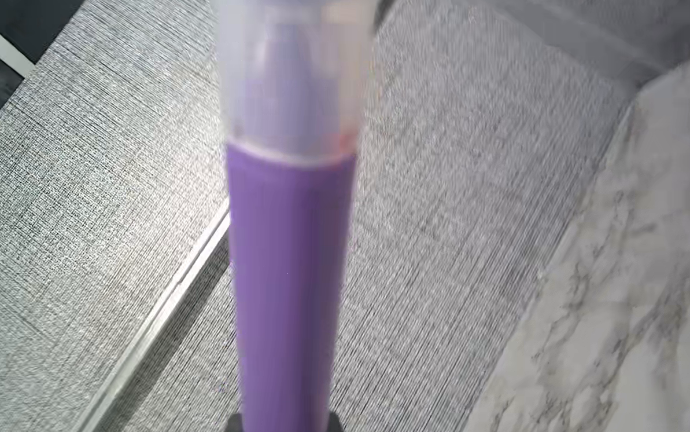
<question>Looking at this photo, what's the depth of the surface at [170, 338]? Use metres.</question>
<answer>I'd say 0.611 metres.</answer>
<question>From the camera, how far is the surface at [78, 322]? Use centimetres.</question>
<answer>The depth is 58.7 centimetres.</answer>
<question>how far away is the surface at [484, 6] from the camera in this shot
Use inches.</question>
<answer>Roughly 31.8 inches from the viewpoint.</answer>
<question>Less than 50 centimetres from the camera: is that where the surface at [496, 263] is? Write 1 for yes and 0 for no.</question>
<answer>0</answer>
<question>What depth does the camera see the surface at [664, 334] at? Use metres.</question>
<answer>Roughly 0.412 metres.</answer>
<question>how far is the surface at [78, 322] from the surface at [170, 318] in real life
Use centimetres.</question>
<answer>I'd say 15.8 centimetres.</answer>
